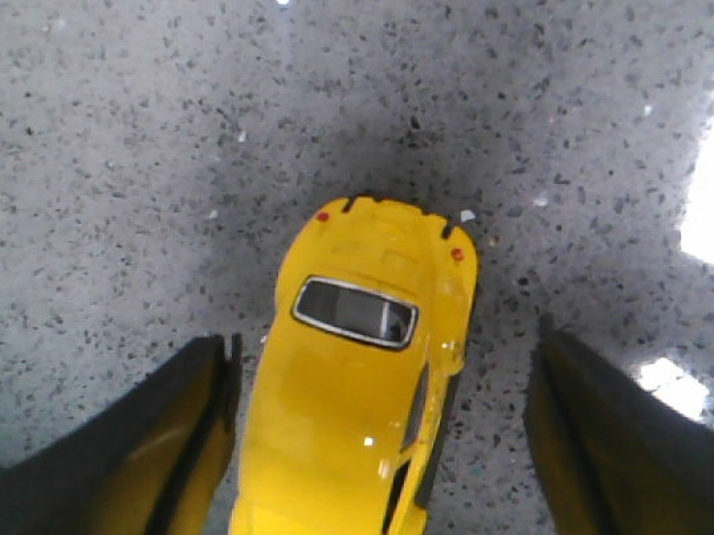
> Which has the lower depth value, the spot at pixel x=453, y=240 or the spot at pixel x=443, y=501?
the spot at pixel x=453, y=240
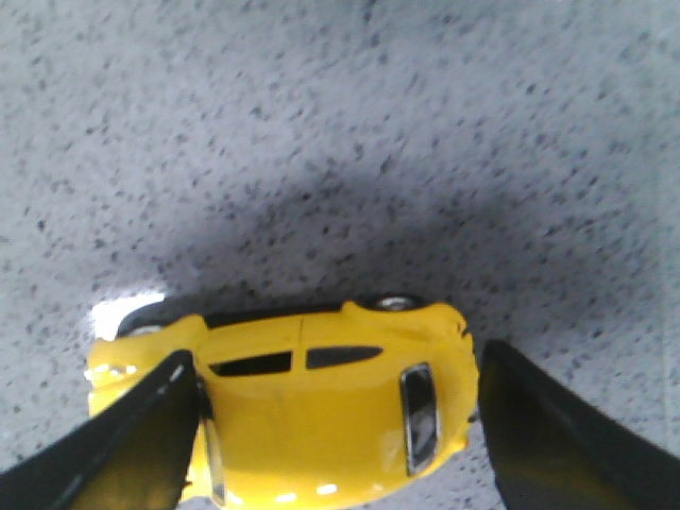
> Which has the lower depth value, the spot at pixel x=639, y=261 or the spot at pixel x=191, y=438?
the spot at pixel x=191, y=438
